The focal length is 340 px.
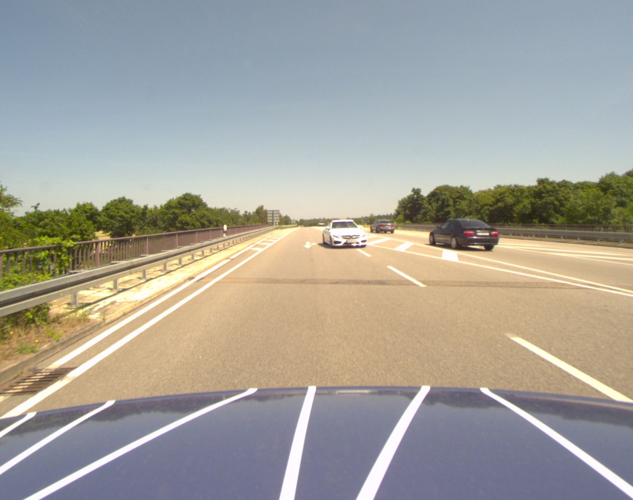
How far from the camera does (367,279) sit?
907cm

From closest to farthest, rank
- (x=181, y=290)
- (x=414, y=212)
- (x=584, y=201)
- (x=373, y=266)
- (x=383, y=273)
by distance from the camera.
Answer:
(x=181, y=290) < (x=383, y=273) < (x=373, y=266) < (x=584, y=201) < (x=414, y=212)

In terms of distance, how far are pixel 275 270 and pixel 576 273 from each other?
863 cm

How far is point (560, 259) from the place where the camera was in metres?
13.4

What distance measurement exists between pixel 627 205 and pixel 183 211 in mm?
73053

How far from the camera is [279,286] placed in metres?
8.39

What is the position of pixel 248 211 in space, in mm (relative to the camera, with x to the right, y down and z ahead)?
(-14714, -8290, 71105)

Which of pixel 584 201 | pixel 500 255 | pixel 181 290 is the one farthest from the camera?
pixel 584 201

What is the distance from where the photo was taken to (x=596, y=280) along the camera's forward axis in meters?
8.57

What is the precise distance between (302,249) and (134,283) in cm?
1016

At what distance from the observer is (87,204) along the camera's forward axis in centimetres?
6219

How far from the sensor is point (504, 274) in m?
9.38

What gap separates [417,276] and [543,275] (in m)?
3.25

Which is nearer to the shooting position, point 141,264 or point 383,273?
point 141,264

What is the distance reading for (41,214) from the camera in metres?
42.8

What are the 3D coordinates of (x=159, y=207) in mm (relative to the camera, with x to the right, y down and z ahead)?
(-33676, -9276, 70682)

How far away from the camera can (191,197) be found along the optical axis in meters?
64.0

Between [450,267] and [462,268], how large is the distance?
374 millimetres

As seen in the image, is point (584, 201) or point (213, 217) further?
point (213, 217)

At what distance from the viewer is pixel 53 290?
5418 millimetres

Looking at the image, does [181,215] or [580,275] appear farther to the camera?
[181,215]

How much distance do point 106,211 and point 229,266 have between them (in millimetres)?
63408

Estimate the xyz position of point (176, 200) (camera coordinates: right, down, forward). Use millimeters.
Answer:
(-29340, -10483, 68779)
